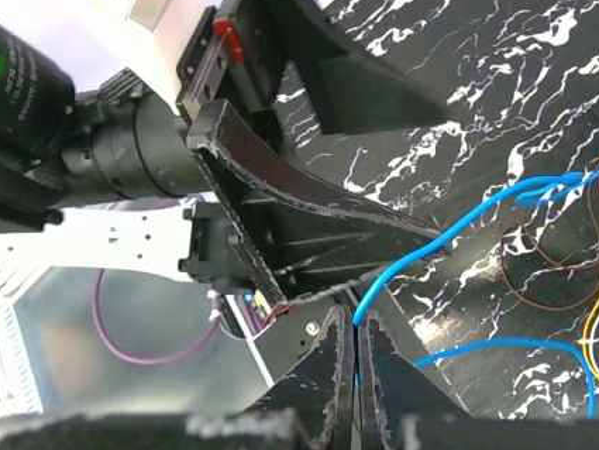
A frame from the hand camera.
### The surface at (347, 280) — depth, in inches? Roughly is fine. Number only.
10

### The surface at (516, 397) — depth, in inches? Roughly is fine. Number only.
18

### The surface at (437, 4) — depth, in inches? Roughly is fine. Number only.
24

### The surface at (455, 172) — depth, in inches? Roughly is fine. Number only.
21

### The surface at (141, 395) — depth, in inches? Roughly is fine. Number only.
28

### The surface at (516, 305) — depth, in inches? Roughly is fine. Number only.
19

